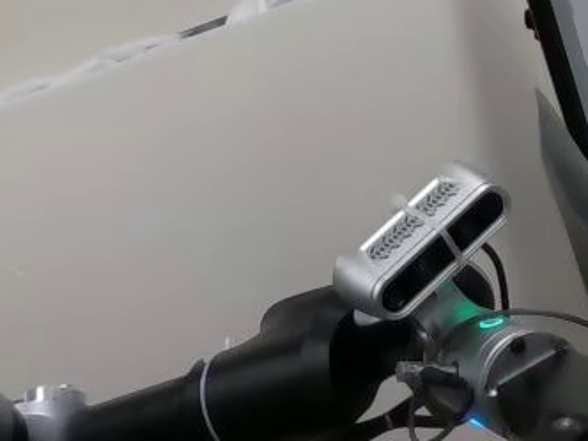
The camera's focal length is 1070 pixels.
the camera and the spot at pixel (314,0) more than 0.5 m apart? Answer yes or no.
Yes
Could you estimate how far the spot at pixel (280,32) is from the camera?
About 1.060 m
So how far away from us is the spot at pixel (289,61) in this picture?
About 1.061 m
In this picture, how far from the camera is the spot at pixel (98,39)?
About 1.243 m
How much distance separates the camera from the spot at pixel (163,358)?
About 1.110 m
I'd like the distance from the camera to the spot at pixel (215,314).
About 1.098 m
